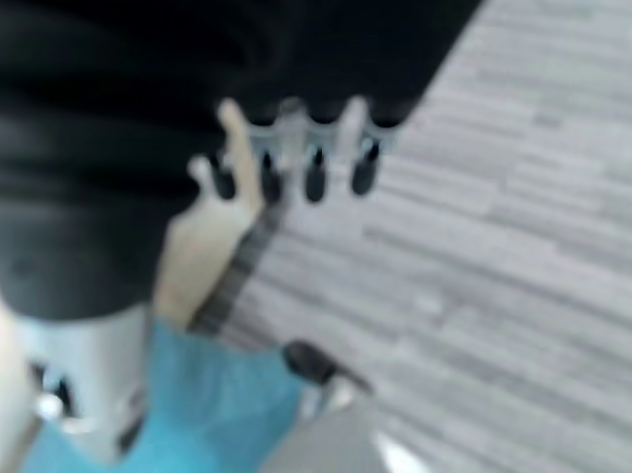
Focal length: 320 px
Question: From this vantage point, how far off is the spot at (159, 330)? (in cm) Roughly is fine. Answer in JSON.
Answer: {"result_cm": 42}

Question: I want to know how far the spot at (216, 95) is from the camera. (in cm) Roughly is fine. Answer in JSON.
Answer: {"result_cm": 7}

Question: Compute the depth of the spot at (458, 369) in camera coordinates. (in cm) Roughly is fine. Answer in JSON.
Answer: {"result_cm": 54}

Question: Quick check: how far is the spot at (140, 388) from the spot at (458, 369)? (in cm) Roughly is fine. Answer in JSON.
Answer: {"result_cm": 52}

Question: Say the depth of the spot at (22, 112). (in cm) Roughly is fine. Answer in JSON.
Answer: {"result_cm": 6}

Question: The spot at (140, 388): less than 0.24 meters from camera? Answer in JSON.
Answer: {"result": true}

